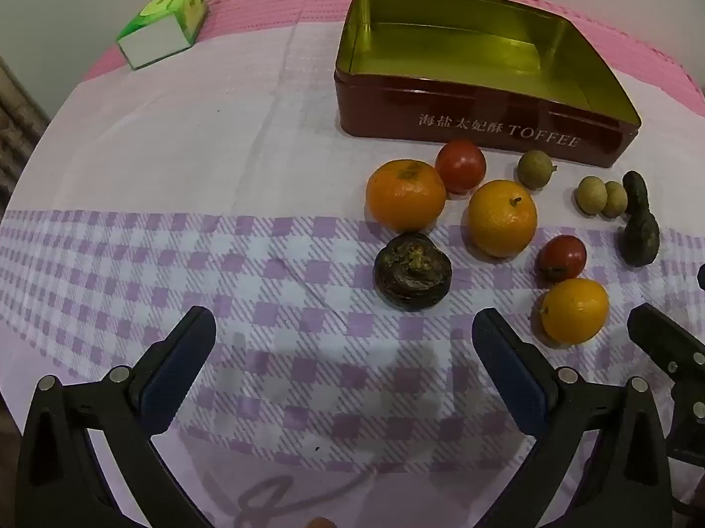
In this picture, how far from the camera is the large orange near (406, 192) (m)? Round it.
0.14 m
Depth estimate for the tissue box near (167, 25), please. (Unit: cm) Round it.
27 cm
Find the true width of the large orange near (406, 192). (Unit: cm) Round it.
4 cm
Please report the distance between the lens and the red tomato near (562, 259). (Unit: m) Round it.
0.13 m
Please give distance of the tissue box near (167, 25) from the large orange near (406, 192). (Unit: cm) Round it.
36 cm
